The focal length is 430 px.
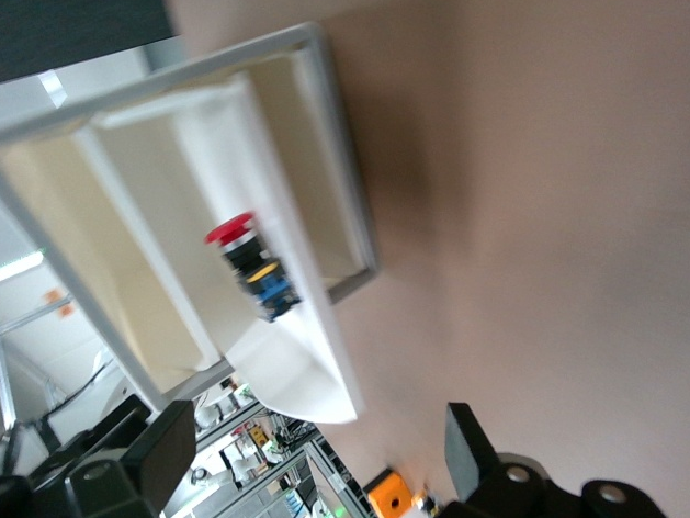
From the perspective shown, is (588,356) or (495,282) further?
(495,282)

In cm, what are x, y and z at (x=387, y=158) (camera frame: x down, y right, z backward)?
(-9.5, 4.1, -40.3)

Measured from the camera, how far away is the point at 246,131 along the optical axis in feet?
0.95

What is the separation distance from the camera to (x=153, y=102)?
0.33 m

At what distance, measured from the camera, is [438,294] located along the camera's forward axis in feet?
1.47

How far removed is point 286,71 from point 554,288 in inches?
12.25

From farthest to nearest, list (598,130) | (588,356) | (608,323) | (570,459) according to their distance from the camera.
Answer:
(570,459), (588,356), (608,323), (598,130)

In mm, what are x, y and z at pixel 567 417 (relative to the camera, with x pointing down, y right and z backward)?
(139, 195, -367)

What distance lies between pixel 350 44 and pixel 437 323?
0.30 meters

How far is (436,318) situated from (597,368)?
184mm

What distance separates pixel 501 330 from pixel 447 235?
0.331ft

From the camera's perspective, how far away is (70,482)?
103 mm

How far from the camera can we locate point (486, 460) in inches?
4.45

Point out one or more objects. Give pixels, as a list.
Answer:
- button (252,263)
- drawer (306,381)

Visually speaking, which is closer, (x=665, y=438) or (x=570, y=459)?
(x=665, y=438)

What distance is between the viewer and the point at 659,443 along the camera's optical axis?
0.30 m

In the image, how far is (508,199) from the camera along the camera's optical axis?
0.31 m

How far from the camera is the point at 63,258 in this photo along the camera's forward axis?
0.34 meters
